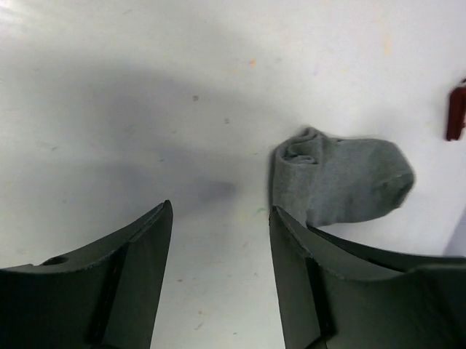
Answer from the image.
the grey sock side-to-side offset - 9.0 cm to the right
